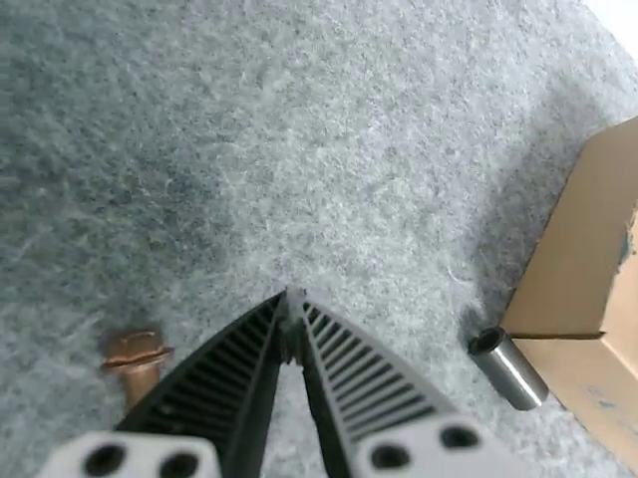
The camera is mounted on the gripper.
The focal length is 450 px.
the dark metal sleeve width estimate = 2 cm
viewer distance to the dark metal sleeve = 19 cm
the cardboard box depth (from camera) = 19 cm
